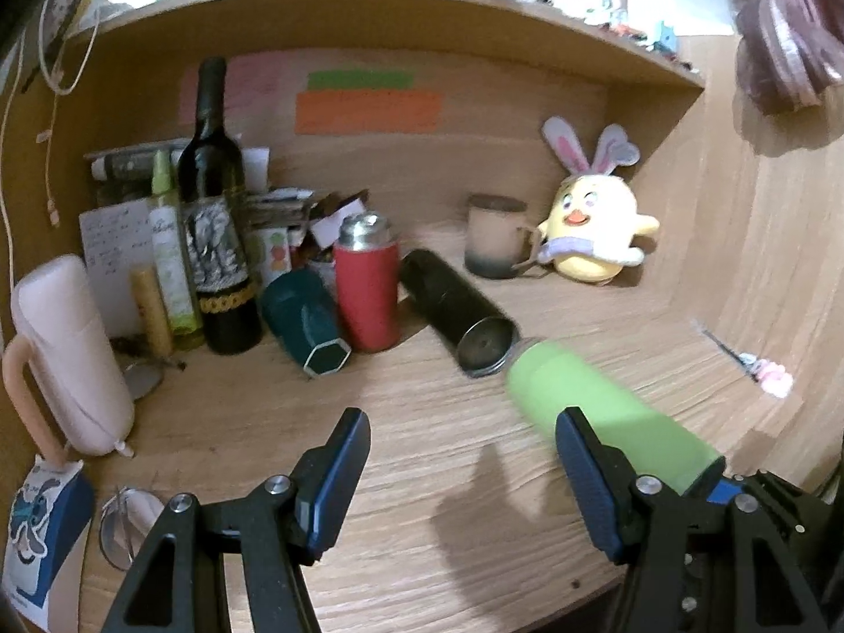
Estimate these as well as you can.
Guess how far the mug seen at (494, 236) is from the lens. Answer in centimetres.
49.7 cm

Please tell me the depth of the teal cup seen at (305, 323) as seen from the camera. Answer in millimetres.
285 mm

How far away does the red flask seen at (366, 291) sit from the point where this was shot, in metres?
0.310 m

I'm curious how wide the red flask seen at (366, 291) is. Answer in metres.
0.059 m

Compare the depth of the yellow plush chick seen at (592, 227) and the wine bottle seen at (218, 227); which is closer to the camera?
the wine bottle

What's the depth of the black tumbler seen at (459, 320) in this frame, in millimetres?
311 mm

